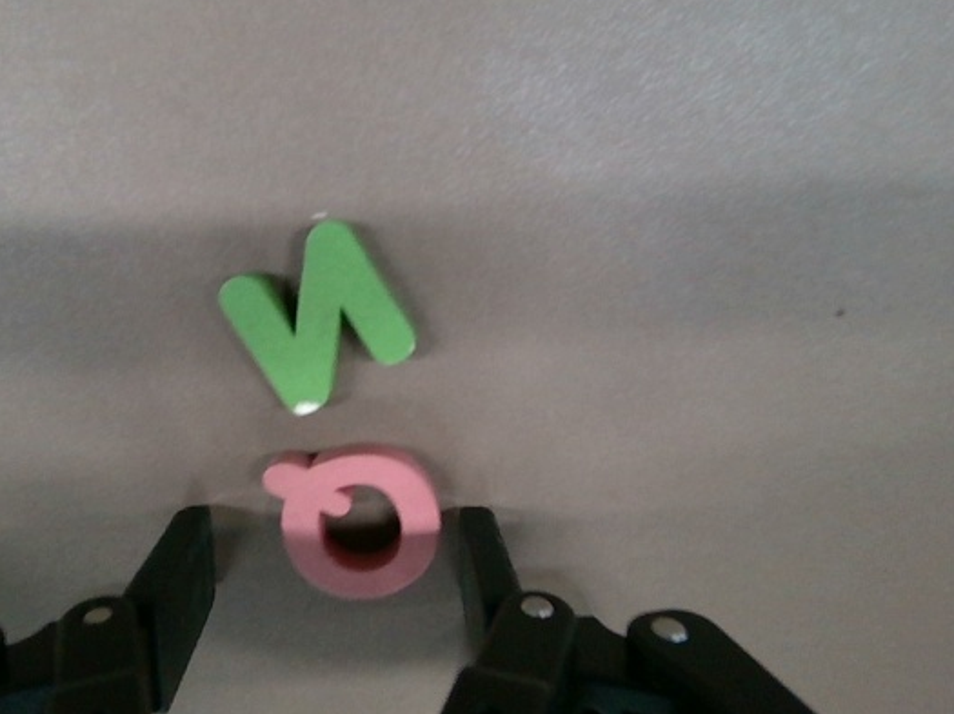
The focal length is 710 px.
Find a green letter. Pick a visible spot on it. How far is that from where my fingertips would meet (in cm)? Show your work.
Where the fingertips would meet: at (333, 540), depth ≈ 16.4 cm
Green letter: at (342, 282), depth ≈ 14.0 cm
Ahead = object depth − fingertip depth = 14.0 − 16.4 = -2.4 cm
Right of the fingertips ≈ 0.3 cm
Down from the fingertips ≈ -6.0 cm
Straight-line distance = √(ahead² + right² + down²) = √((-2.4)² + 0.3² + (-6.0)²) = 6.5 cm
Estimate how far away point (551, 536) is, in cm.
15.4
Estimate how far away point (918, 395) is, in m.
0.147
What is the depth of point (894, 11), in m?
0.137
